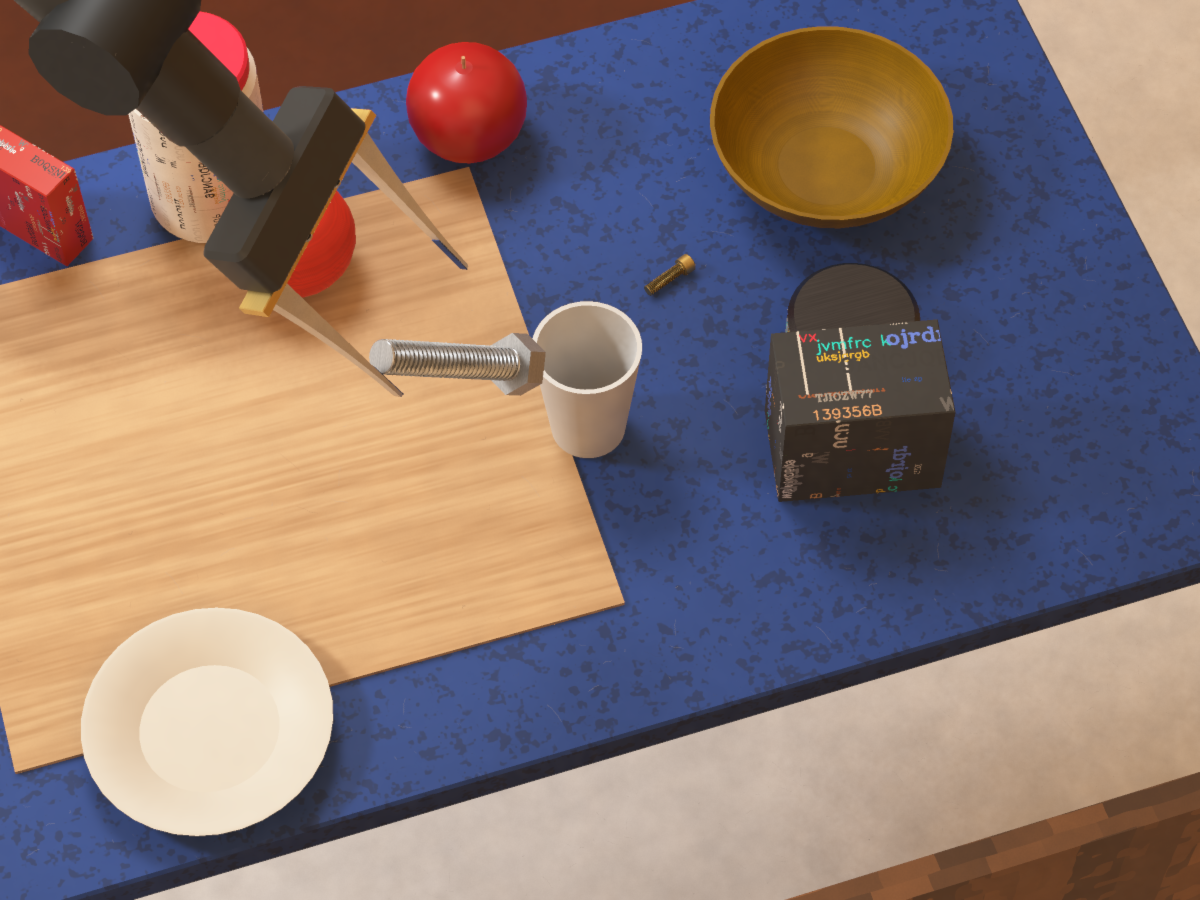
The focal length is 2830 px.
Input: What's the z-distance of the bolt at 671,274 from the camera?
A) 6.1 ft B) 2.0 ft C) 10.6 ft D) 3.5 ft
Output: A
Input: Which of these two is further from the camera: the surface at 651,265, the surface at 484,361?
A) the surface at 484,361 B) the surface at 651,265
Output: B
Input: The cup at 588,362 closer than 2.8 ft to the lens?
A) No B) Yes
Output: A
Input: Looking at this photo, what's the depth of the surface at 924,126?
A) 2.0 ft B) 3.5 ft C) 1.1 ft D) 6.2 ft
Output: D
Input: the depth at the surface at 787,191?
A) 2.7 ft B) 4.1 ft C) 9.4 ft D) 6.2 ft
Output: D
